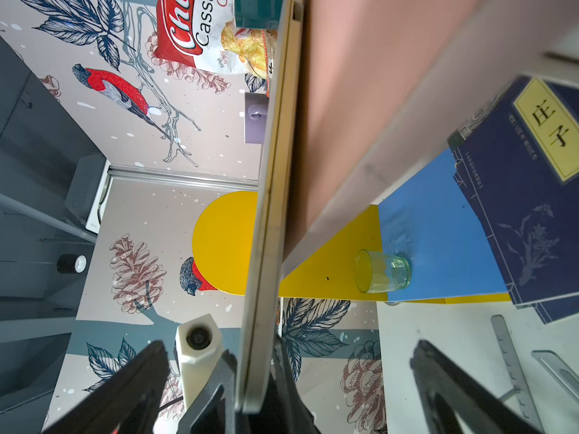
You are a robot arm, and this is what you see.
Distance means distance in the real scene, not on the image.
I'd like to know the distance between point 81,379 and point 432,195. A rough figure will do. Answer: ~1.00 m.
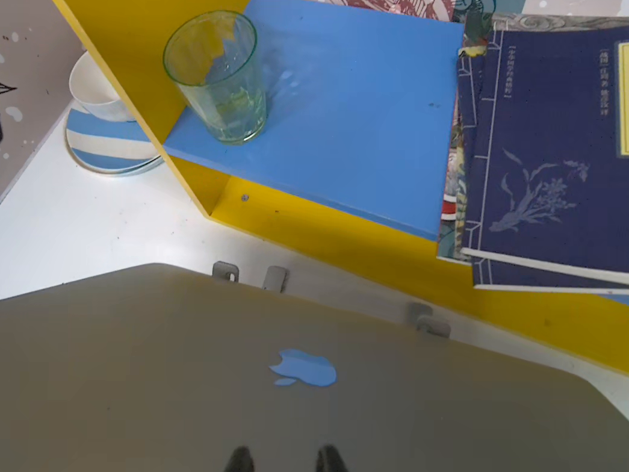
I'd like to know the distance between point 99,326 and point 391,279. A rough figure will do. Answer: ~0.31 m.
